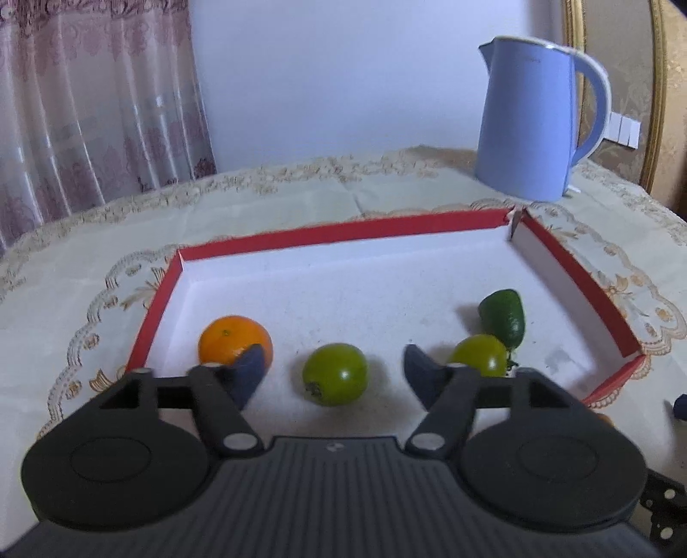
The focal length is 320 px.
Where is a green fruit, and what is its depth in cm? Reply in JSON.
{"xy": [335, 372], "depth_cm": 15.4}
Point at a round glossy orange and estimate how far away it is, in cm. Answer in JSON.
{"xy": [223, 341], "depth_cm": 16.1}
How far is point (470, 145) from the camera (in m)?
0.933
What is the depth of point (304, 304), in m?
0.231
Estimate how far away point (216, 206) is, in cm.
39.1
